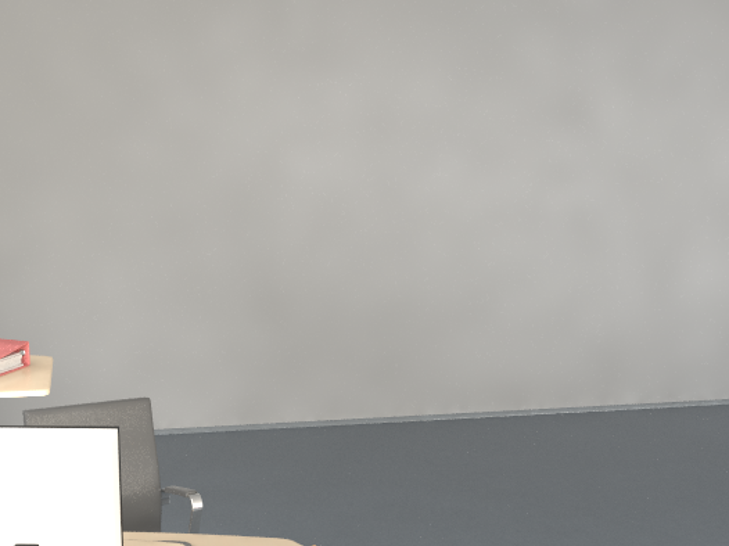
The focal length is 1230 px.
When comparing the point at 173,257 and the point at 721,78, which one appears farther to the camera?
the point at 721,78

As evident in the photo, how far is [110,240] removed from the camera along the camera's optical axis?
7.72m

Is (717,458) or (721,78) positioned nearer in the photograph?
(717,458)

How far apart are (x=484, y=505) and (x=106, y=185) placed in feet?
10.0

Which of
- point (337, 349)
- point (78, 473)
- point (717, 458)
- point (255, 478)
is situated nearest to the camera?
point (78, 473)

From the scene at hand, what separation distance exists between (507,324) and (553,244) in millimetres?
627

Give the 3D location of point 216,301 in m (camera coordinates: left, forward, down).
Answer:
(0.95, 7.93, 0.18)

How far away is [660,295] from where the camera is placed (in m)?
8.60

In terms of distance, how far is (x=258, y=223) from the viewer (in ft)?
25.9

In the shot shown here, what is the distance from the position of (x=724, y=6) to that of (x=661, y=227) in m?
1.53

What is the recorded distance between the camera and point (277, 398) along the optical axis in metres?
8.11

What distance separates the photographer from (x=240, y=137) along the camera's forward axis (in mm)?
7799

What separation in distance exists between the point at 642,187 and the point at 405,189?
1675mm

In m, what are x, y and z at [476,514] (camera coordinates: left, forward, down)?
(-0.60, 6.51, 1.29)

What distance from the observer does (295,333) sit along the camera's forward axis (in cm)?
807

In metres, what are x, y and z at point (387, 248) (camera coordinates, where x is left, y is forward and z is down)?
(-0.15, 8.12, -0.16)

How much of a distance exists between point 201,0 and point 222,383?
7.92ft

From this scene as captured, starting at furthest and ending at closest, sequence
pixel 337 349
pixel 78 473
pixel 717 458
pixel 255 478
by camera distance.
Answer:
pixel 337 349
pixel 717 458
pixel 255 478
pixel 78 473

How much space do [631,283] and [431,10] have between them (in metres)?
2.33

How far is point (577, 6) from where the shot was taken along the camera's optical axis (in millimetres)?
8145

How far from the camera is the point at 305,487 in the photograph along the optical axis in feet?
22.8

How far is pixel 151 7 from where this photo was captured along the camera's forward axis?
7565 millimetres

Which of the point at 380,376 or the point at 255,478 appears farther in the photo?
the point at 380,376
